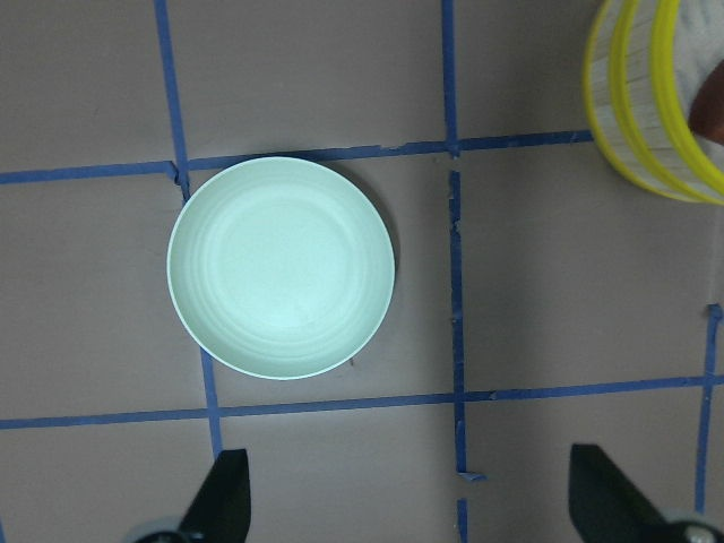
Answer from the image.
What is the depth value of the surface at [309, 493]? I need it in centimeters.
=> Roughly 53.6 centimeters.
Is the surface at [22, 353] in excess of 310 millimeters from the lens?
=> yes
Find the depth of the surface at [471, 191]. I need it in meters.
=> 0.471 meters, roughly.
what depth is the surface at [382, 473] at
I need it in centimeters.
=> It's 53.1 centimeters away.
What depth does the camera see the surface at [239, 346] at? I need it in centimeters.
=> 49.1 centimeters, roughly.
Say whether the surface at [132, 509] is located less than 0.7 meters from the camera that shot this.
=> yes
